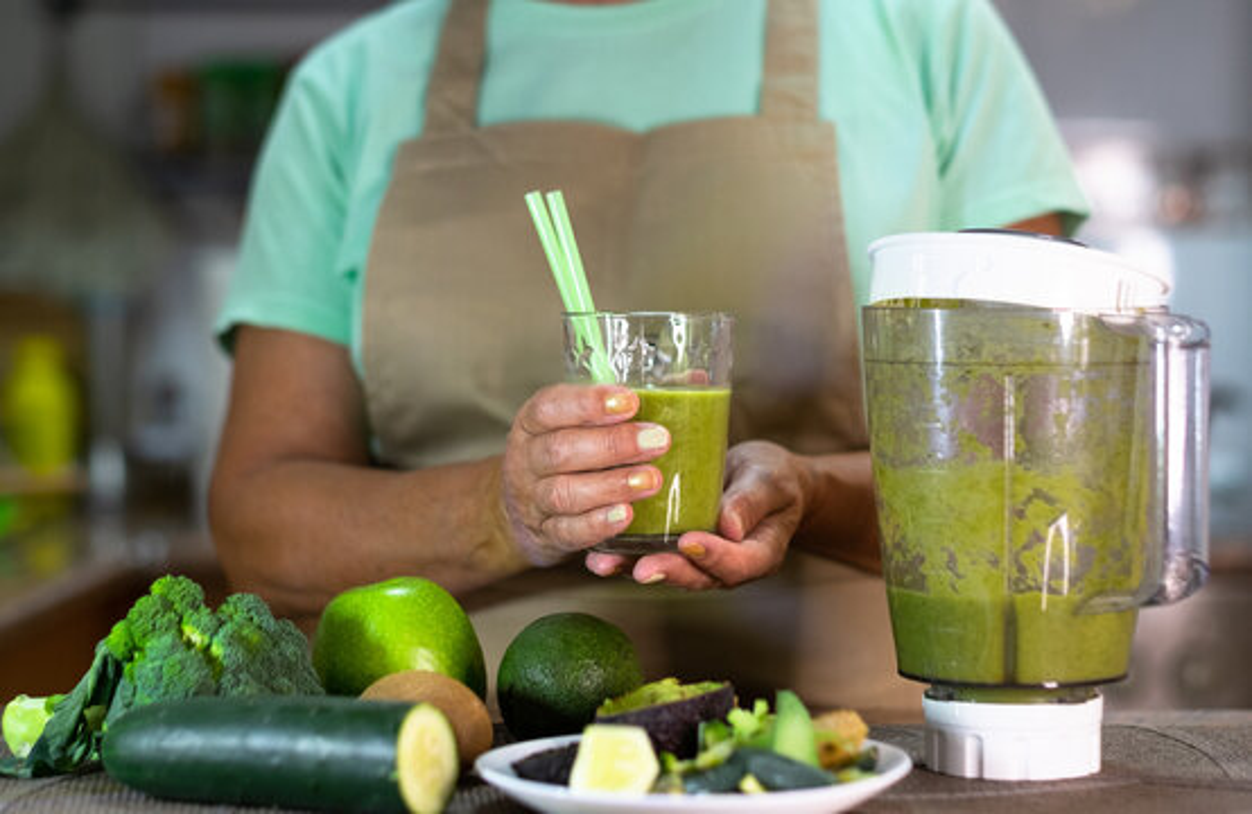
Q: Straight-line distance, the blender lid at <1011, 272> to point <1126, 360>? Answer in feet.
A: about 0.2 ft
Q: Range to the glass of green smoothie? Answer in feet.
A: about 3.9 ft
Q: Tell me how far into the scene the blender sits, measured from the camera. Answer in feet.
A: about 3.6 ft
